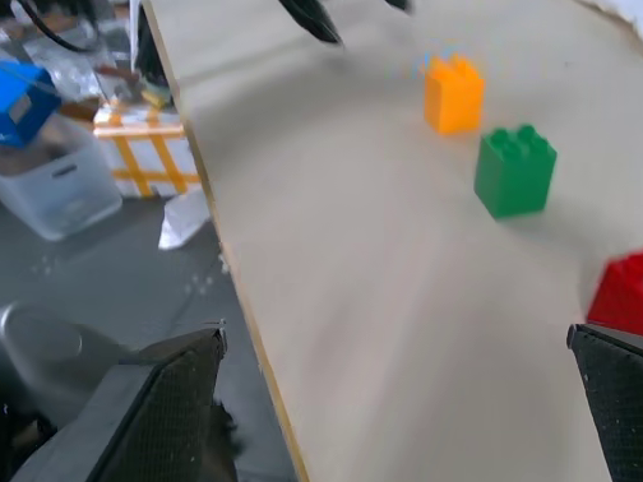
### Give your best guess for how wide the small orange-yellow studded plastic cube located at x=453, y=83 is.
0.039 m

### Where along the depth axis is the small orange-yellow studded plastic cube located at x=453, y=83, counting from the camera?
0.330 m

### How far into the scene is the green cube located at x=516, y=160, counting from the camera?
0.262 m

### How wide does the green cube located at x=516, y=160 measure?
0.042 m

